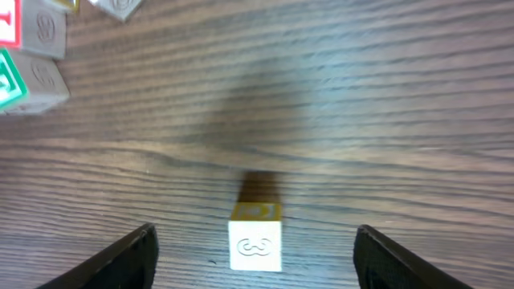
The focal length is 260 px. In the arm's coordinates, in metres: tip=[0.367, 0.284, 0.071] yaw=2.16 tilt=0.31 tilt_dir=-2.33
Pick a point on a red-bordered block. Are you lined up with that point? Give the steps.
Red-bordered block: pixel (13, 28)
Spot straight below the gripper: (263, 182)
Error right in the picture: about -0.136 m
Error up in the picture: about 0.091 m
Picture right, in the arm's axes = (cos(yaw), sin(yaw)) = (cos(2.16), sin(2.16)) = (-0.556, 0.831)
Picture up, in the arm's axes = (-sin(yaw), cos(yaw)) = (-0.831, -0.556)
Move = error right * picture right + error up * picture up = -0.136 * (-0.556, 0.831) + 0.091 * (-0.831, -0.556) = (0.000, -0.164) m
Goal = tip + move = (0.367, 0.284) + (0.000, -0.164) = (0.367, 0.120) m
Distance to move = sqrt(0.000^2 + (-0.164)^2) = 0.164 m
Lined up (within 0.02 m)? 0.164 >= 0.02, so no
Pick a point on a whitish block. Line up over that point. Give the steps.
Whitish block: pixel (255, 219)
Spot straight below the gripper: (263, 182)
Error right in the picture: about -0.002 m
Error up in the picture: about -0.014 m
Picture right, in the arm's axes = (cos(yaw), sin(yaw)) = (cos(2.16), sin(2.16)) = (-0.556, 0.831)
Picture up, in the arm's axes = (-sin(yaw), cos(yaw)) = (-0.831, -0.556)
Move = error right * picture right + error up * picture up = -0.002 * (-0.556, 0.831) + (-0.014) * (-0.831, -0.556) = (0.013, 0.006) m
Goal = tip + move = (0.367, 0.284) + (0.013, 0.006) = (0.380, 0.290) m
Distance to move = sqrt(0.013^2 + 0.006^2) = 0.014 m
Lined up to begin with (within 0.02 m)? 0.014 < 0.02, so yes
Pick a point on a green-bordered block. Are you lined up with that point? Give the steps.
Green-bordered block: pixel (34, 91)
Spot straight below the gripper: (263, 182)
Error right in the picture: about -0.133 m
Error up in the picture: about 0.058 m
Picture right, in the arm's axes = (cos(yaw), sin(yaw)) = (cos(2.16), sin(2.16)) = (-0.556, 0.831)
Picture up, in the arm's axes = (-sin(yaw), cos(yaw)) = (-0.831, -0.556)
Move = error right * picture right + error up * picture up = -0.133 * (-0.556, 0.831) + 0.058 * (-0.831, -0.556) = (0.026, -0.143) m
Goal = tip + move = (0.367, 0.284) + (0.026, -0.143) = (0.393, 0.141) m
Distance to move = sqrt(0.026^2 + (-0.143)^2) = 0.145 m
Lined up (within 0.02 m)? 0.145 >= 0.02, so no
